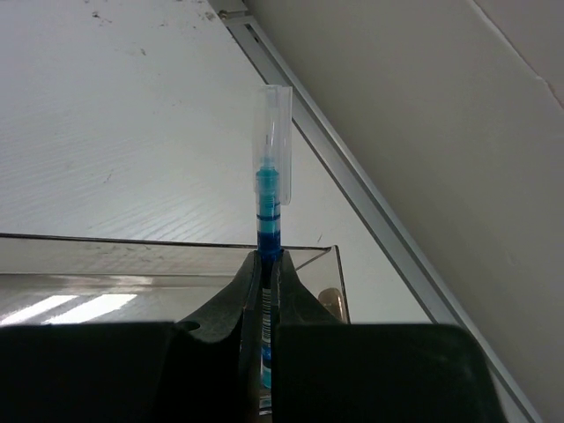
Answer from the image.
Measured from the camera, the spot at pixel column 217, row 32 is 32.8 centimetres away.
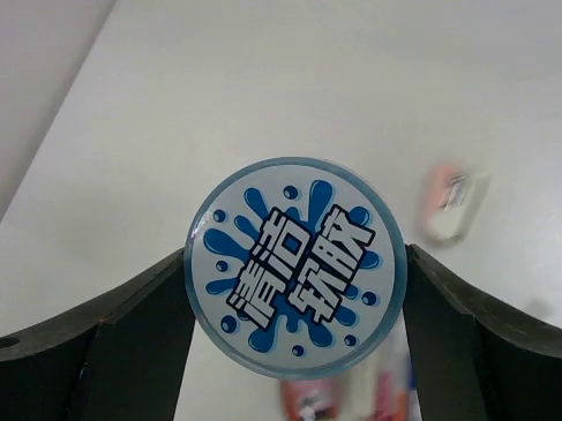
Measured from the camera, the spot at pixel column 127, row 295 is 10.4 centimetres away.
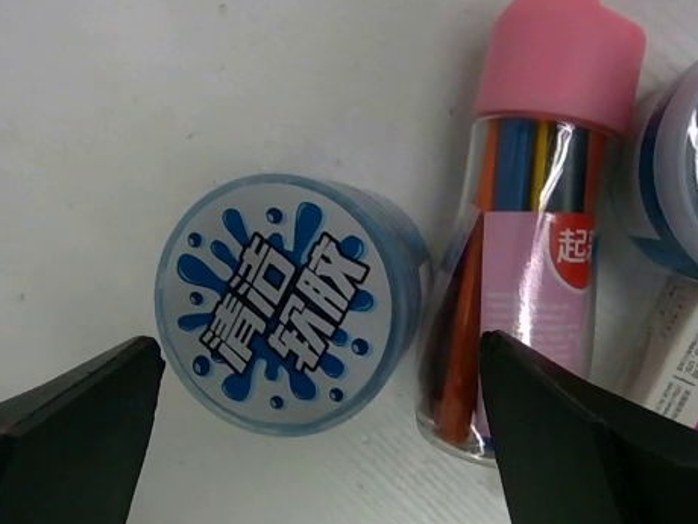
Measured from the camera, the spot at pixel column 72, row 143 is 23.0 centimetres away.
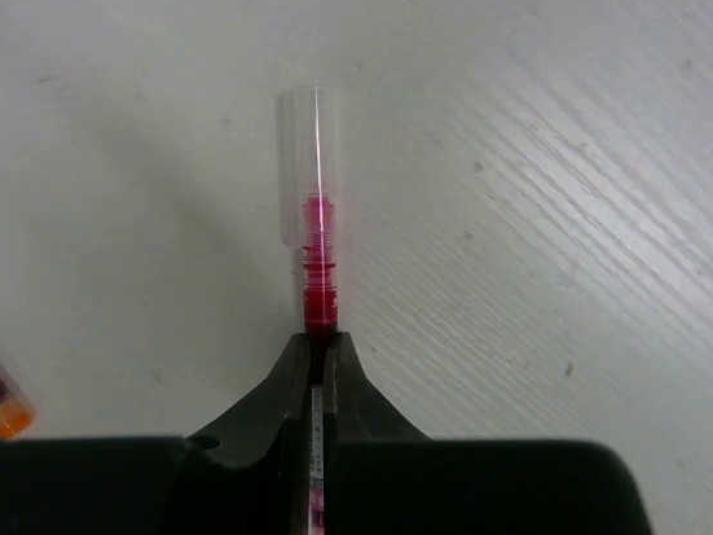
Measured from the camera, the spot at pixel column 612, row 216 is 14.5 centimetres away.
